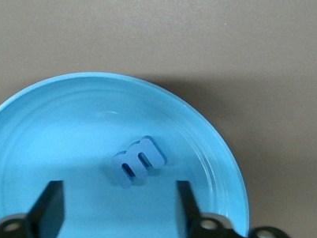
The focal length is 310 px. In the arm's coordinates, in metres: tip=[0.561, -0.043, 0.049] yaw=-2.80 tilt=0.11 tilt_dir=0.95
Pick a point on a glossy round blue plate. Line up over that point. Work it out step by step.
Glossy round blue plate: pixel (25, 139)
Where the gripper would land: (129, 158)
Gap right in the picture ≈ -0.074 m
Gap up in the picture ≈ 0.013 m
Picture right, in the arm's axes = (cos(yaw), sin(yaw)) = (cos(-2.80), sin(-2.80)) = (-0.942, -0.335)
Picture up, in the arm's axes = (-sin(yaw), cos(yaw)) = (0.335, -0.942)
Move = gap right × picture right + gap up × picture up = -0.074 × (-0.942, -0.335) + 0.013 × (0.335, -0.942) = (0.074, 0.013) m
Goal = tip + move = (0.561, -0.043) + (0.074, 0.013) = (0.635, -0.030) m
Distance to move = √(0.074² + 0.013²) = 0.075 m
Lined up to begin with (within 0.02 m)? 0.075 ≥ 0.02, so no
